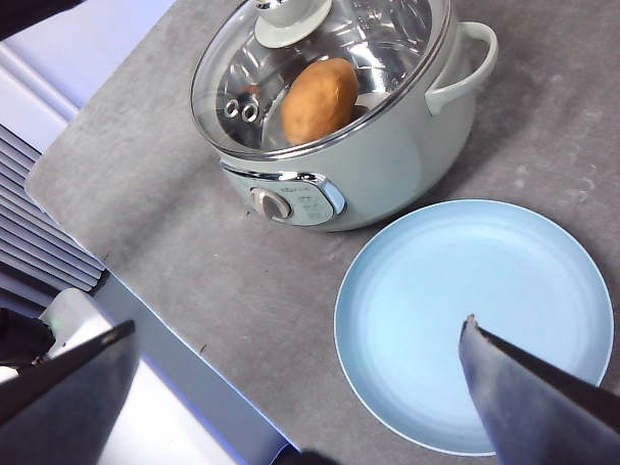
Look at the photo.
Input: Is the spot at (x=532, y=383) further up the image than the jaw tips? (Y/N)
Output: N
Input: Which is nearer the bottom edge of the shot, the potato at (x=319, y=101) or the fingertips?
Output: the fingertips
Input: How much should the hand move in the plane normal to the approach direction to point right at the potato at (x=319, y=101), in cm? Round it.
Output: right by 2; up by 4
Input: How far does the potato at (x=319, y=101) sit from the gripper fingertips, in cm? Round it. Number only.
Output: 32
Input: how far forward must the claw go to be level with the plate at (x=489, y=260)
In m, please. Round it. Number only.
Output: 0.24
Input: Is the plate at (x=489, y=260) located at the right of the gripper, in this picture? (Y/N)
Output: Y
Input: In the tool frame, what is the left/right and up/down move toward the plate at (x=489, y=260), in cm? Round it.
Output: right by 16; down by 8
